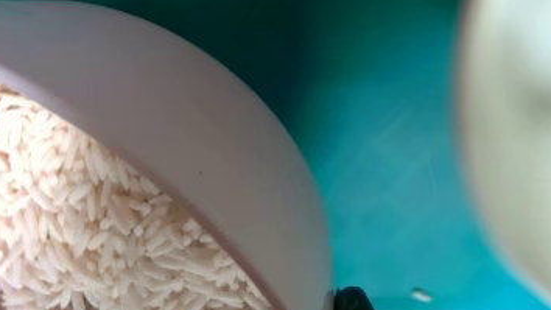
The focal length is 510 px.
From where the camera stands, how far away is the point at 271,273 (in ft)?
0.231

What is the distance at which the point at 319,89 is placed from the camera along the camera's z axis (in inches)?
5.18

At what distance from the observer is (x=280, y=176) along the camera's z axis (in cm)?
8.9

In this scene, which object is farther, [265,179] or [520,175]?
[520,175]

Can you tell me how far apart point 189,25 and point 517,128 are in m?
0.084

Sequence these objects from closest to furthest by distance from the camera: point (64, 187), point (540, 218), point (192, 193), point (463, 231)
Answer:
point (192, 193) < point (540, 218) < point (64, 187) < point (463, 231)

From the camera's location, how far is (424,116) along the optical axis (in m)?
0.129

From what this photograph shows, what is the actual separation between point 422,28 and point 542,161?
4.2 cm

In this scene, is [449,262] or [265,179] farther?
[449,262]

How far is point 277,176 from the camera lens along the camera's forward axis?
0.087 metres

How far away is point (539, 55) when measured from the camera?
0.108 m

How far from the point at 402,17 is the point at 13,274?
114 mm

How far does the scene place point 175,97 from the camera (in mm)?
80

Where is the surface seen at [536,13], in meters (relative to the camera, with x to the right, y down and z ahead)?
(0.057, -0.031, 0.104)

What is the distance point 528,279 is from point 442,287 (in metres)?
0.072

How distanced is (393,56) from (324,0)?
0.022 meters

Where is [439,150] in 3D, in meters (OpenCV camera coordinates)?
(0.045, -0.001, 0.134)

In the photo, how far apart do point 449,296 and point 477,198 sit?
3.42 inches

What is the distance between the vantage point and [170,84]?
0.082 m

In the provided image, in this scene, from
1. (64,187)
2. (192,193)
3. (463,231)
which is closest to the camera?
(192,193)

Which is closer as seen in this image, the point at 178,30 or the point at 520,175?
the point at 520,175

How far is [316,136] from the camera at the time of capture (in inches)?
5.49

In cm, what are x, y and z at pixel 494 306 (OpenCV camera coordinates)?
(7.2, 5.0, 16.1)
